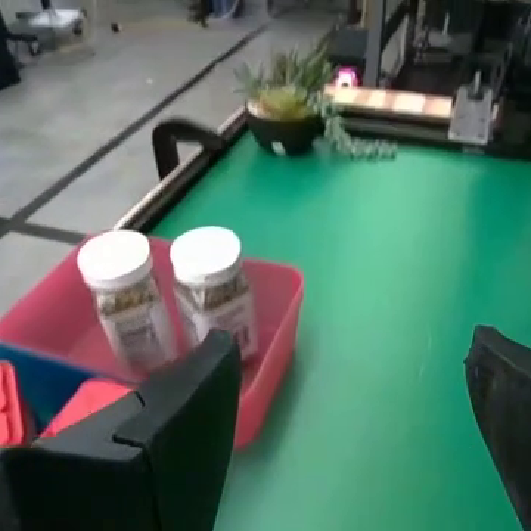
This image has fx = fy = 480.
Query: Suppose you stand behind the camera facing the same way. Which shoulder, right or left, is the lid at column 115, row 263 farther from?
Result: right
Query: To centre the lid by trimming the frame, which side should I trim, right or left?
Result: right
